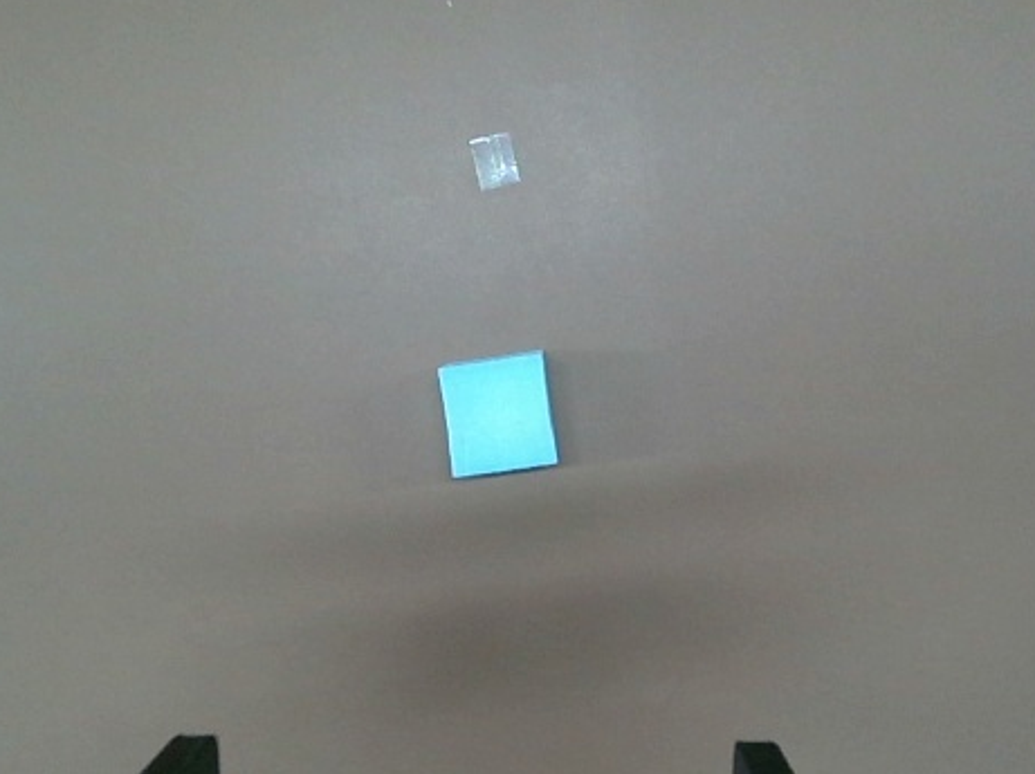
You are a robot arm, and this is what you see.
width of the blue block (cm)	5.7
